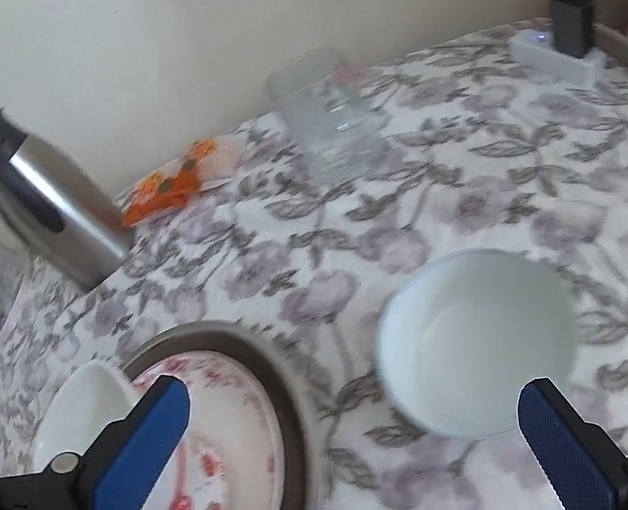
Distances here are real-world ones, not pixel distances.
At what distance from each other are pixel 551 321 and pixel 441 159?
0.680 ft

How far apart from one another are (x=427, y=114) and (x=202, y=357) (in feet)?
1.090

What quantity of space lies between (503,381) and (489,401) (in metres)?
0.015

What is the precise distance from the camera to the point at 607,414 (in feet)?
0.579

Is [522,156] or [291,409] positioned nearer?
[291,409]

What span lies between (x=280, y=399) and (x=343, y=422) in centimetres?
5.7

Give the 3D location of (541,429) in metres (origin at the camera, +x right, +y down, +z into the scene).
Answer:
(0.058, 0.045, 0.082)

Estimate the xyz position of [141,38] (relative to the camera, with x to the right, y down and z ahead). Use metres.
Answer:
(-0.256, -0.311, 0.473)

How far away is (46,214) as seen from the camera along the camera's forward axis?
359 mm

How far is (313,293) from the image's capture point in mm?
328

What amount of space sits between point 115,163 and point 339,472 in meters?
0.601

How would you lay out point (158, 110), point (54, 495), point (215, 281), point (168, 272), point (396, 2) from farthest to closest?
point (158, 110)
point (396, 2)
point (168, 272)
point (215, 281)
point (54, 495)

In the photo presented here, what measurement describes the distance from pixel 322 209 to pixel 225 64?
31.7 cm

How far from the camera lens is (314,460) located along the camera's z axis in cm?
18.7

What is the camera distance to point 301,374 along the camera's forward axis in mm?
288

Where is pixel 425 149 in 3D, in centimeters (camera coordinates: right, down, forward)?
(10.8, -10.5, 37.1)

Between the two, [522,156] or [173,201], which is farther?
[173,201]

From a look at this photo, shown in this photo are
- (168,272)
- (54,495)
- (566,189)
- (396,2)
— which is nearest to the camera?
(54,495)

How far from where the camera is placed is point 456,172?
338 millimetres

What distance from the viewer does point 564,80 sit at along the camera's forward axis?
0.352 metres

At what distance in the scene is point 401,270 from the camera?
30.4cm

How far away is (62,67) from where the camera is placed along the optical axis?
473mm

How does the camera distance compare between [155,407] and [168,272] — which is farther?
[168,272]
